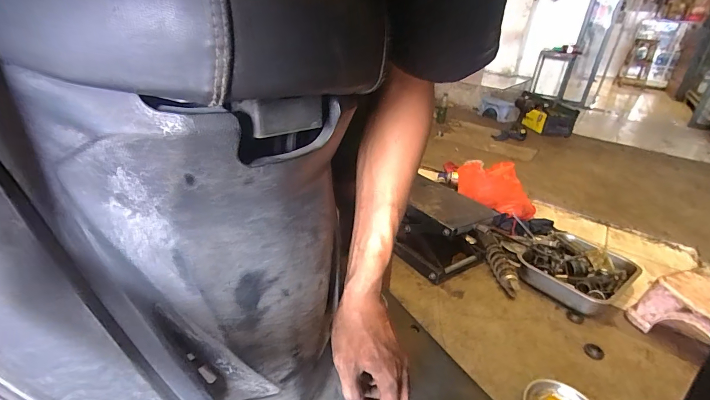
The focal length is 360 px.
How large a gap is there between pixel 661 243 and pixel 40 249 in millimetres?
1814

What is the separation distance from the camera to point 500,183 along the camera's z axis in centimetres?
140.0

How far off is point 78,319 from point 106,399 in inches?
2.84

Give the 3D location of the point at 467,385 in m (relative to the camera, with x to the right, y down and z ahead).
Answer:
(0.134, 0.222, 0.427)

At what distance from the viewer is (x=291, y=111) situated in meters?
0.220

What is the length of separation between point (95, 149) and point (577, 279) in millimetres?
1182

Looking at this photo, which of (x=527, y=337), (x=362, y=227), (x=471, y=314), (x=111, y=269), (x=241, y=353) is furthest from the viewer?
(x=471, y=314)

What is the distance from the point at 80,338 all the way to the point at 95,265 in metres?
0.060

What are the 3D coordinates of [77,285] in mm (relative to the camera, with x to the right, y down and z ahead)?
(-193, 59, 248)

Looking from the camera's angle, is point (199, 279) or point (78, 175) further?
point (199, 279)

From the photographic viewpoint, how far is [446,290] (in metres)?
0.998

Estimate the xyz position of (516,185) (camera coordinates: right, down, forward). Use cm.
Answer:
(63.9, -5.8, 141.5)

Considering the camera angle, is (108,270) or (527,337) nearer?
(108,270)

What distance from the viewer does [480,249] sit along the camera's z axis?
3.815 ft

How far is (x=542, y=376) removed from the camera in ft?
2.532

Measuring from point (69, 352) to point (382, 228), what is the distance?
10.73 inches

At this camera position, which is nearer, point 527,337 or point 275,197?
point 275,197

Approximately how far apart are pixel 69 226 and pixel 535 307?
1.020 metres

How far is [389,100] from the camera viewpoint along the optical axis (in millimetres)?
374

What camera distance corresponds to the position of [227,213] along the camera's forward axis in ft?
0.798

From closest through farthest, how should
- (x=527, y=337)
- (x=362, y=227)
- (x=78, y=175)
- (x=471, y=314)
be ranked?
(x=78, y=175) → (x=362, y=227) → (x=527, y=337) → (x=471, y=314)

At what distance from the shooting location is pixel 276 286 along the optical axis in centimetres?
28.8

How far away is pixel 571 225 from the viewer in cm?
150.2
